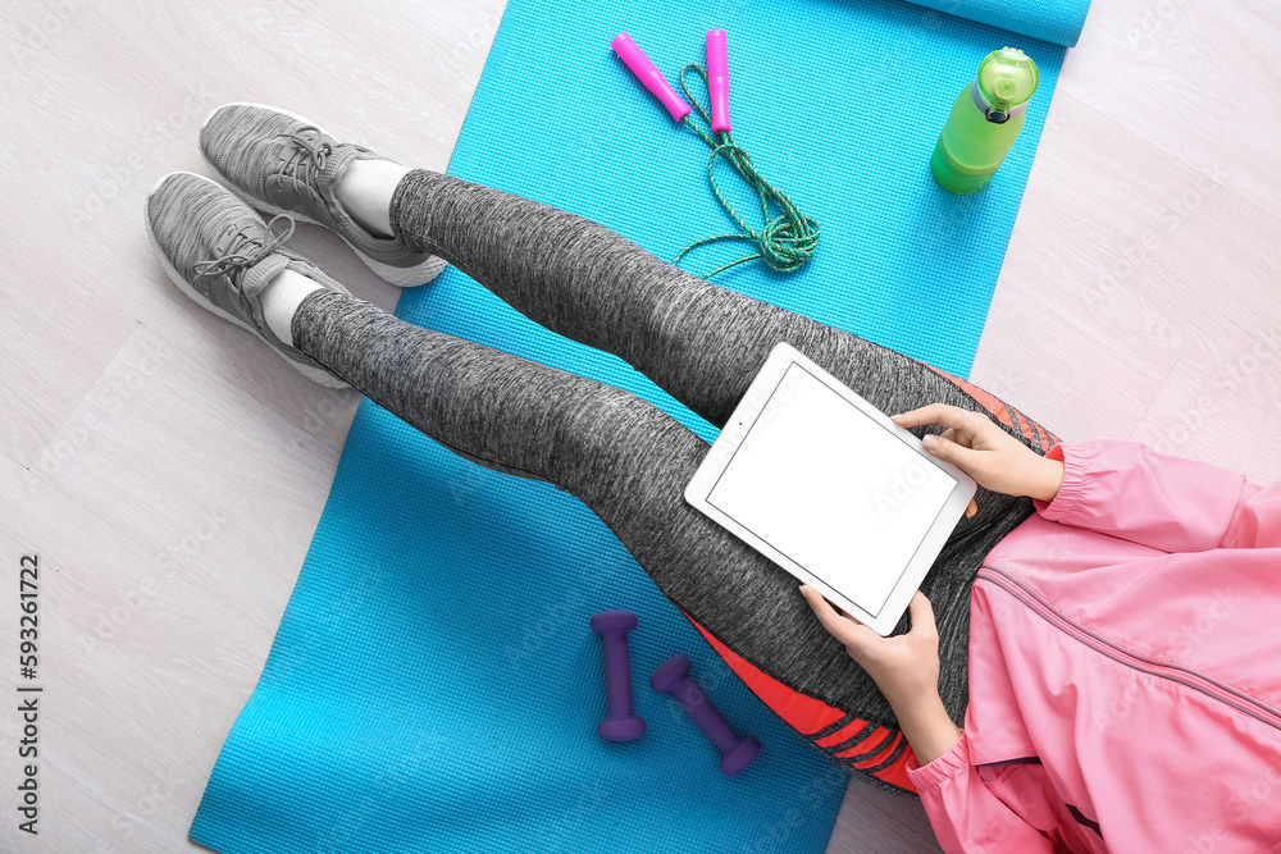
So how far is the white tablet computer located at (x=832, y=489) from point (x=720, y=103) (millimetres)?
I get 506 millimetres.

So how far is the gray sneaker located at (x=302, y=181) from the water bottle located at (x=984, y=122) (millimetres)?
I get 722 millimetres.

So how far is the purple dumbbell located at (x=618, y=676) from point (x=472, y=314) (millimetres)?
I get 428 millimetres.

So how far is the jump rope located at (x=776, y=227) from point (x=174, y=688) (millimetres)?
I get 820 millimetres.

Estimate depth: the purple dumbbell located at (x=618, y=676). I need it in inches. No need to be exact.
Approximately 42 inches.

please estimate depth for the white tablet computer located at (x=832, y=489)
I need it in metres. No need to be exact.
About 0.87 metres from the camera.

